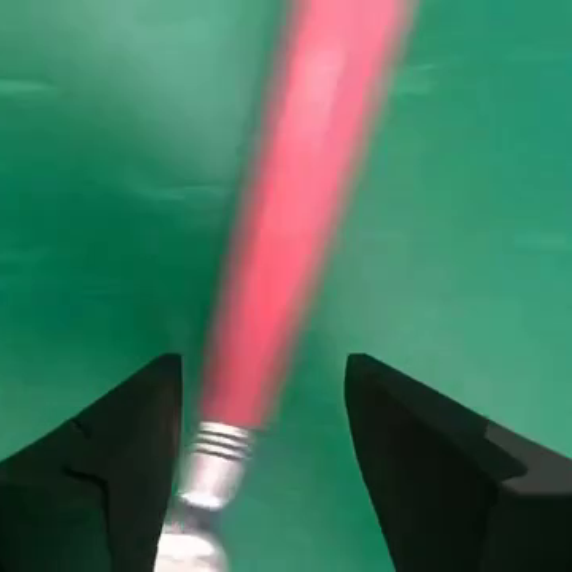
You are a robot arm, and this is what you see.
Relative to the gripper's current aim, how far over and up or down is the pink handle at (348, 30)?
Answer:
right: 1.6 centimetres, up: 6.8 centimetres
Ignoring left-right and up-down, how far ahead of the fingers along the gripper's axis is the pink handle at (348, 30)?
Answer:
2.0 centimetres
